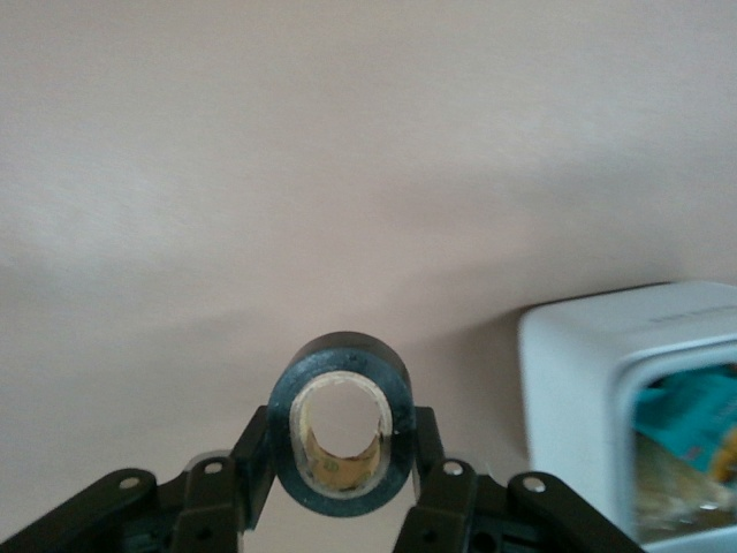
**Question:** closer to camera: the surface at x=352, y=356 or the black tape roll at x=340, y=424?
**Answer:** The surface at x=352, y=356 is closer to the camera.

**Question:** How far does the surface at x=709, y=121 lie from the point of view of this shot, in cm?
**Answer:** The surface at x=709, y=121 sits about 29.6 centimetres away.

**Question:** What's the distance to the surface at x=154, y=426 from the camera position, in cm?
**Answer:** The camera is 30.9 centimetres from the surface at x=154, y=426.

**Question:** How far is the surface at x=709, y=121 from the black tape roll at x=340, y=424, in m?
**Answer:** Around 0.326 metres.

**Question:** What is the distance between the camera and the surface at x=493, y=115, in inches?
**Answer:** I'd estimate 11.3 inches.

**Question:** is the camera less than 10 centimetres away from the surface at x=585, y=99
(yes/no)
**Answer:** no

